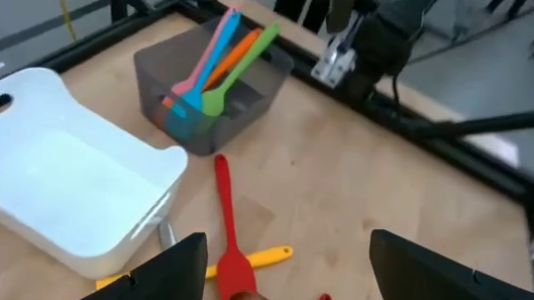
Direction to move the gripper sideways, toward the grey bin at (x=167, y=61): left.
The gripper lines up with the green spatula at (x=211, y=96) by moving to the left.
